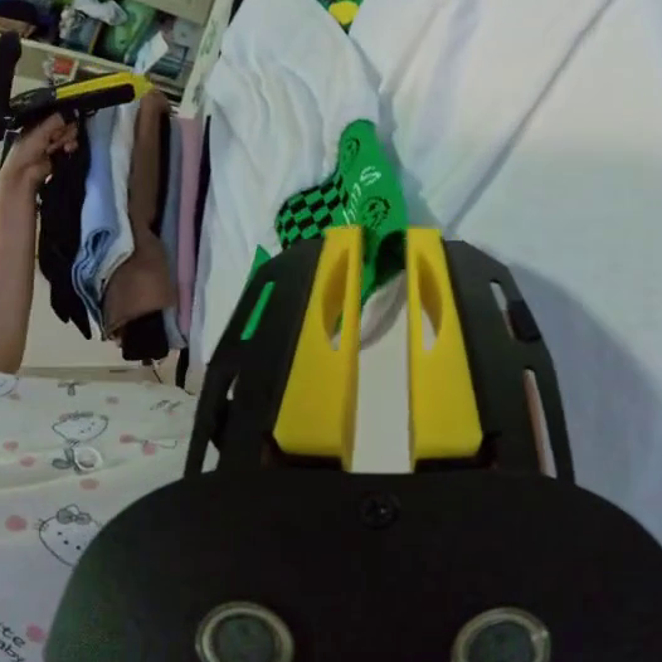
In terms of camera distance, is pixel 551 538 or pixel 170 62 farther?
pixel 170 62

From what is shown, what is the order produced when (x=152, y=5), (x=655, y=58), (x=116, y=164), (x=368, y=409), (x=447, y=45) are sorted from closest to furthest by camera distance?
(x=655, y=58)
(x=447, y=45)
(x=368, y=409)
(x=116, y=164)
(x=152, y=5)

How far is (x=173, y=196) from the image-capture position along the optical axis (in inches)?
22.04

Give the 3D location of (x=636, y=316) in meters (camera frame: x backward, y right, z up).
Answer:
(-0.123, 0.135, -0.002)

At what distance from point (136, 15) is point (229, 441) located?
3055 millimetres

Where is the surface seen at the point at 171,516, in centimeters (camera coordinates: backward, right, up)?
(-5.4, -2.6, -3.2)

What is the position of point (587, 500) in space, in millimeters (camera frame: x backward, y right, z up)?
(-48, 41, -31)

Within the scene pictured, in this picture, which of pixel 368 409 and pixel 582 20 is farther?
pixel 368 409

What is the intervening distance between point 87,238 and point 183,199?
186mm

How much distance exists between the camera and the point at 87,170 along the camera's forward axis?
44.8cm

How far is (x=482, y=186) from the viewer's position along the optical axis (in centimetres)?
17.0

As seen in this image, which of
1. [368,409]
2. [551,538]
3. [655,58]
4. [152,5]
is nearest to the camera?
[551,538]

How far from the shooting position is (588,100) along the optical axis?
0.117 m

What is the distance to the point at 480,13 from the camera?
5.64 inches

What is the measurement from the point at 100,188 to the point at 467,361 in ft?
1.895

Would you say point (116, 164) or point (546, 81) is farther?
point (116, 164)

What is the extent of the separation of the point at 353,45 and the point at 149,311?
0.456 meters

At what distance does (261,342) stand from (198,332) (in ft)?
1.653

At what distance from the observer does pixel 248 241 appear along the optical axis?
39.9cm

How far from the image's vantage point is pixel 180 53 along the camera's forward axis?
2021mm

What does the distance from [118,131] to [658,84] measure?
2.268 ft

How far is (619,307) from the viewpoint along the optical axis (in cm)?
12.8

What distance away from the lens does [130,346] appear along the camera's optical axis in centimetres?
54.1
